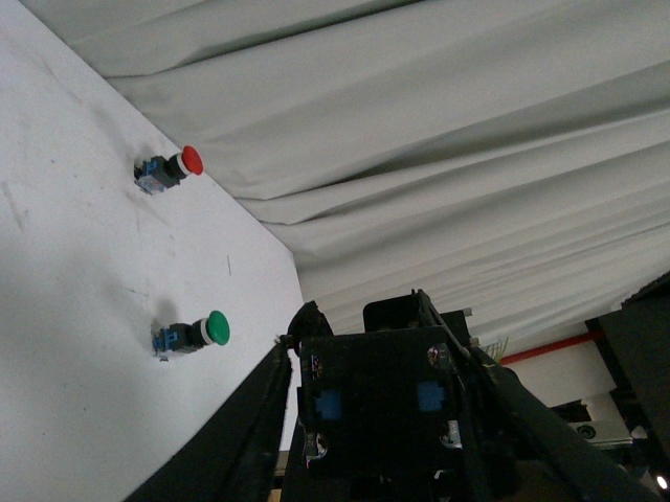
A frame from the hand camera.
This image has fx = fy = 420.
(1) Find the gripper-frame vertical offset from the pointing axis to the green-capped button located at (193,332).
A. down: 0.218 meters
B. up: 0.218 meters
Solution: A
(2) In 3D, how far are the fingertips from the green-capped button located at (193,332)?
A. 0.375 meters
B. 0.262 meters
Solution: A
